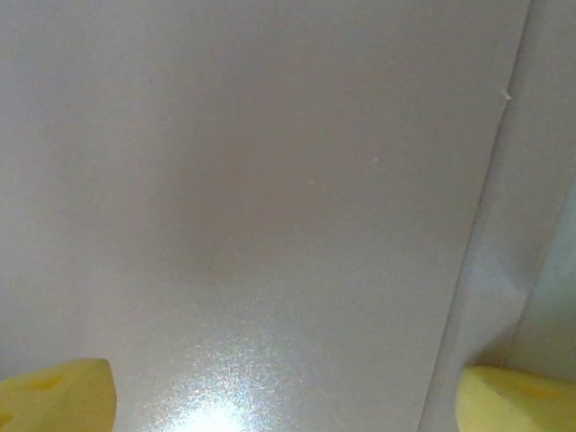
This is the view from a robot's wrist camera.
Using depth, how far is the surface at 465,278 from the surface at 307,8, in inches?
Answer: 1.9 in
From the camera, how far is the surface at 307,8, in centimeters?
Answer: 6.9 cm
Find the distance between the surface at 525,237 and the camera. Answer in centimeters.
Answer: 7.2 cm
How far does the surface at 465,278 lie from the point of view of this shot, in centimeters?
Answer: 8.0 cm
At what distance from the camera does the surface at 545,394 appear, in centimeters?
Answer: 7.6 cm
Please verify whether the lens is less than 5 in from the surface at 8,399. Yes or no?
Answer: Yes
